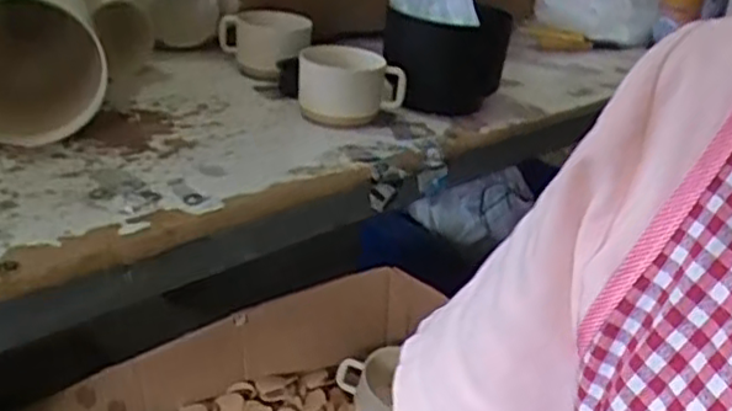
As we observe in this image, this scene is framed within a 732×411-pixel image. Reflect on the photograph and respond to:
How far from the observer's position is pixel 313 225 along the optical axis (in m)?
0.686

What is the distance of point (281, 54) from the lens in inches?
36.96

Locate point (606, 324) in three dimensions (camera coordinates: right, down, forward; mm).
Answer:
(80, 39, 255)

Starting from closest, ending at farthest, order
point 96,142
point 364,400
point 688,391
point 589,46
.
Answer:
point 688,391, point 96,142, point 364,400, point 589,46

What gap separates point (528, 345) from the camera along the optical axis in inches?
11.62

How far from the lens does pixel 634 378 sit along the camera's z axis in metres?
0.242

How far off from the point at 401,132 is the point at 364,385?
0.268 meters

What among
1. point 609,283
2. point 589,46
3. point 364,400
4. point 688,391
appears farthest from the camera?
point 589,46

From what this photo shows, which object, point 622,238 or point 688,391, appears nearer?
point 688,391

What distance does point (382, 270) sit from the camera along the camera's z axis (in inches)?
32.57

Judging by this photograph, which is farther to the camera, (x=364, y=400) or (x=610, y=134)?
(x=364, y=400)

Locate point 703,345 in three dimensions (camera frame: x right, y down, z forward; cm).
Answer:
(10.0, 4.2, 22.9)

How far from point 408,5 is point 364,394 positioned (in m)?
0.432

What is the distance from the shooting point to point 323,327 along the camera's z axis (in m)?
0.827

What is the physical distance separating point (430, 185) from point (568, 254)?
514 millimetres

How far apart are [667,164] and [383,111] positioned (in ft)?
1.992

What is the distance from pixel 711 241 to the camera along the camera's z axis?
0.231 meters

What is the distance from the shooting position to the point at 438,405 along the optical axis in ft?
1.125

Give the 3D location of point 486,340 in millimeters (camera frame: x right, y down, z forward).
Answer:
(49, 56, 317)

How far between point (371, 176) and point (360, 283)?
15.2 cm

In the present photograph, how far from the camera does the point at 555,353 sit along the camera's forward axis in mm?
292

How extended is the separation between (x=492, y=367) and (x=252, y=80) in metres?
0.664

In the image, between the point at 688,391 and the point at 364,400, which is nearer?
the point at 688,391
